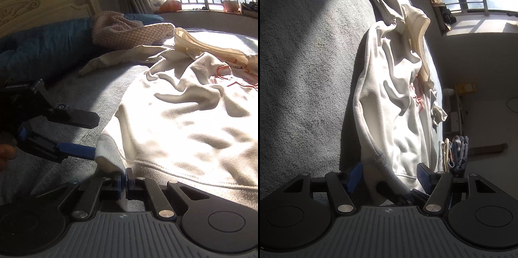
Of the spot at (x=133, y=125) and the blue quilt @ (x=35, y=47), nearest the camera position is the spot at (x=133, y=125).
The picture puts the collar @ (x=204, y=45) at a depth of 320 millimeters.
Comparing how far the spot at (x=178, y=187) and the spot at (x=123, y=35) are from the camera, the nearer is the spot at (x=178, y=187).
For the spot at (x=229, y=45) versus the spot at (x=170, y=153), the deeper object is the spot at (x=229, y=45).
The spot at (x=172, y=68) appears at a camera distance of 349 millimeters.
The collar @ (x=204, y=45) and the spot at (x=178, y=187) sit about 394 millimeters from each other.
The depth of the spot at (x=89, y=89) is 406 millimeters.
